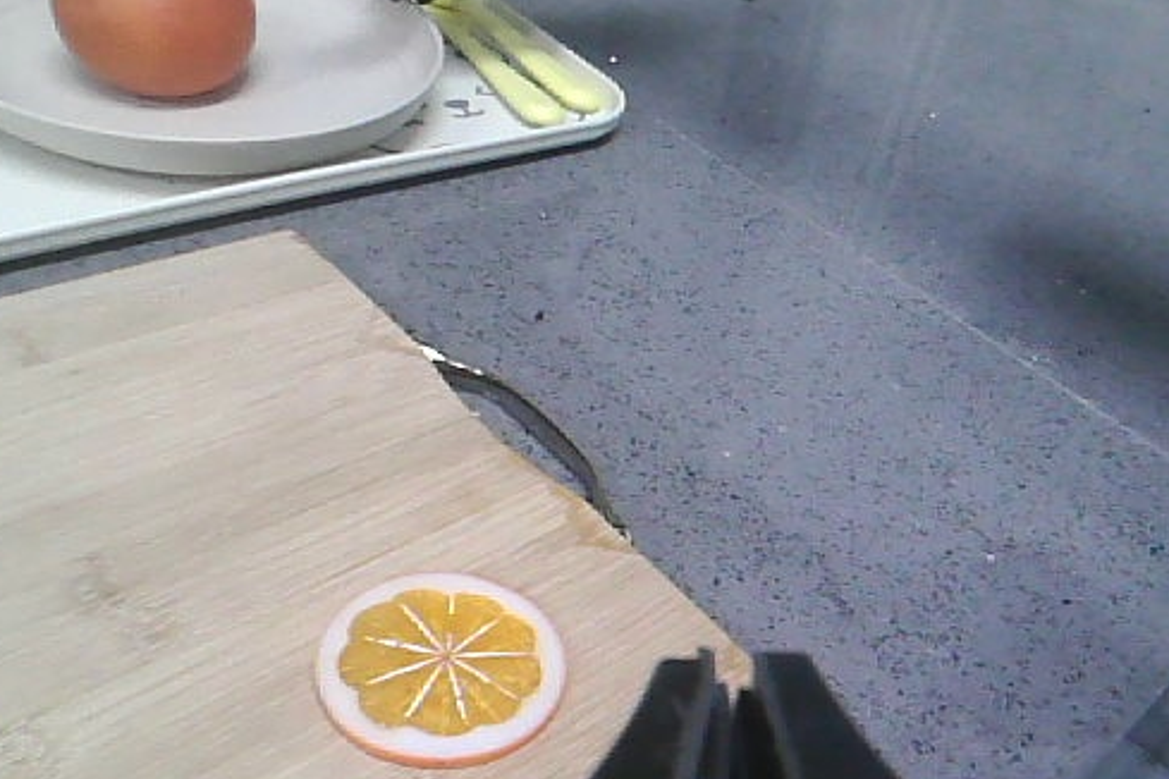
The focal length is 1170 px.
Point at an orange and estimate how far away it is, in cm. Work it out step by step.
Position in the image: (438, 670)
Opposite edges: (319, 670), (562, 670)
Span in pixels = 562 - 319 = 243 px
Physical span: about 5.7 cm
Distance from the camera = focal length * physical span / span in pixels = 1170 * 5.7 / 243 = 27.4 cm
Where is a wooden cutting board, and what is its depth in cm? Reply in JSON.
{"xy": [211, 448], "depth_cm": 32.7}
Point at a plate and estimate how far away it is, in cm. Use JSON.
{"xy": [343, 65], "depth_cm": 54.1}
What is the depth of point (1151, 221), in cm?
60.8
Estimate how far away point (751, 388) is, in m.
0.427
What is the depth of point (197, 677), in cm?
27.2
